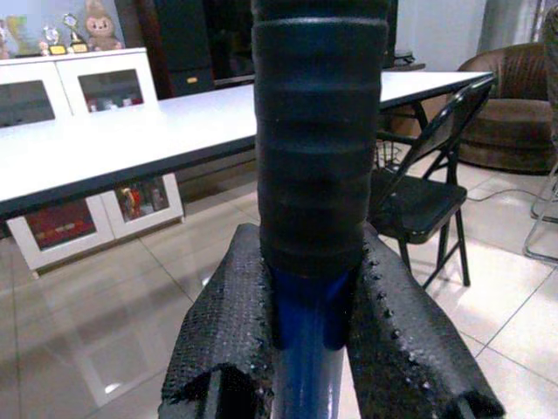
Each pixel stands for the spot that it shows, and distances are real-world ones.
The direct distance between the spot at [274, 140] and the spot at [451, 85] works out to 98.6cm.
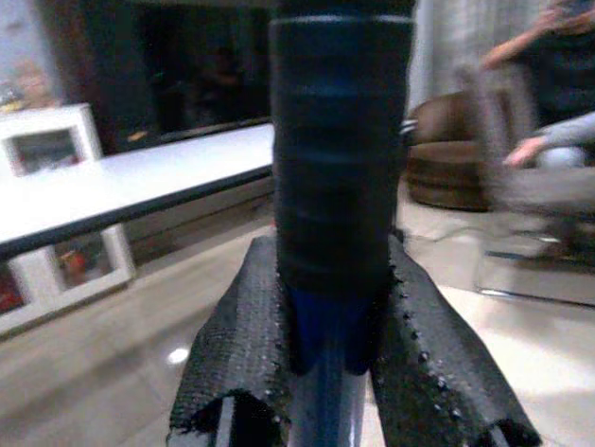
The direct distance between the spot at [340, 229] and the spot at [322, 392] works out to 3.9cm.
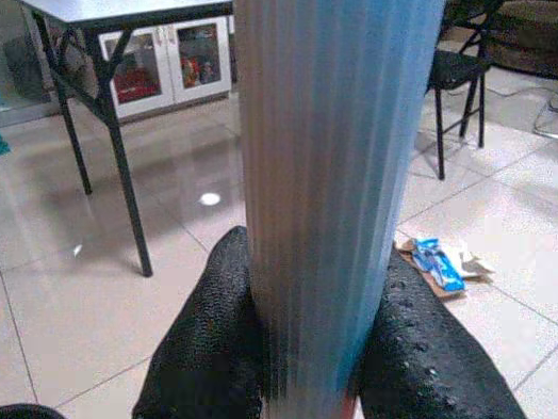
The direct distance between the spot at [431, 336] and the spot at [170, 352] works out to 3.7cm.
